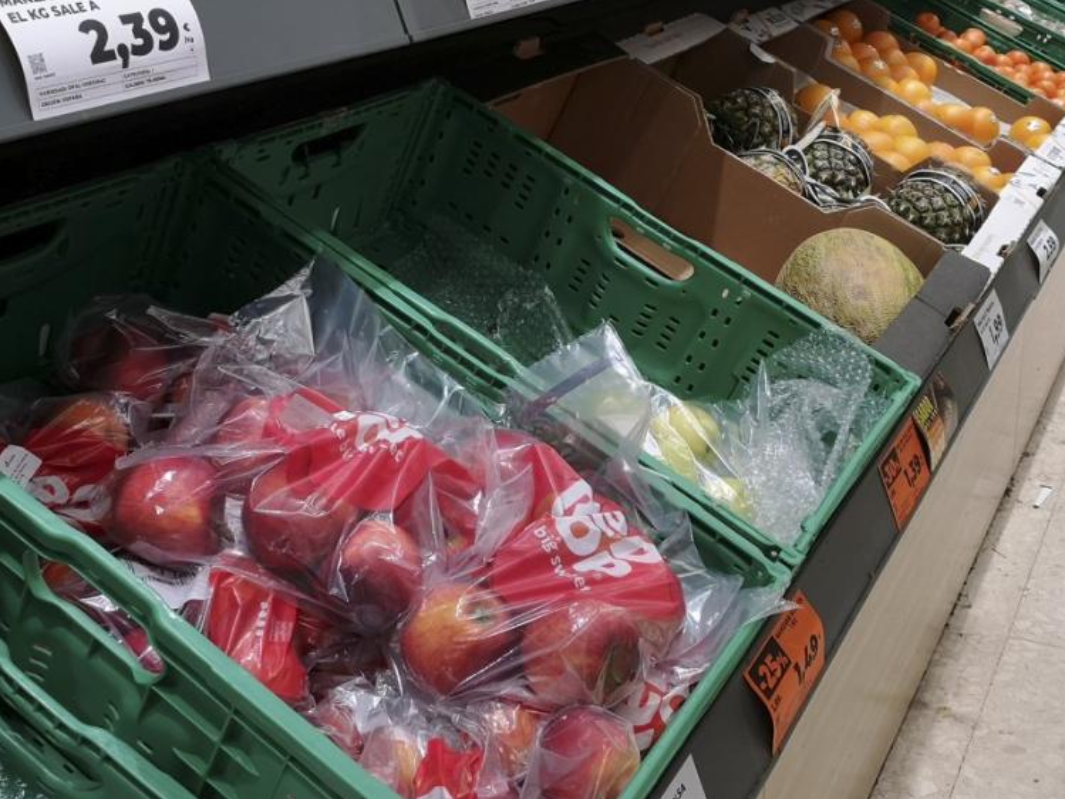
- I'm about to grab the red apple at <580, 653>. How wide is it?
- about 6.6 centimeters
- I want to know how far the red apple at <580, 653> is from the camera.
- about 96.4 centimeters
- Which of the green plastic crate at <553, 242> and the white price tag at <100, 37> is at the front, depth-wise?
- the white price tag
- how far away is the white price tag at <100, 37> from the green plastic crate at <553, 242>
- about 67.7 centimeters
